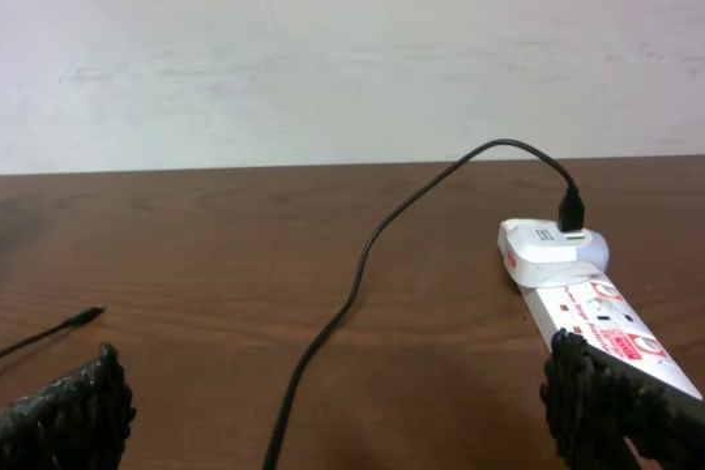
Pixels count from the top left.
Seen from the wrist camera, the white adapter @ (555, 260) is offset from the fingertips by 0.167 meters right.
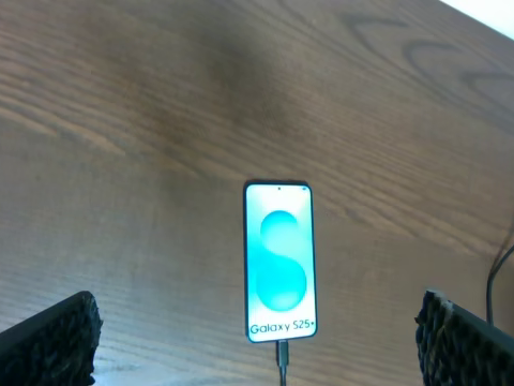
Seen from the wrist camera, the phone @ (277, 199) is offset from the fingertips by 0.013 meters right.
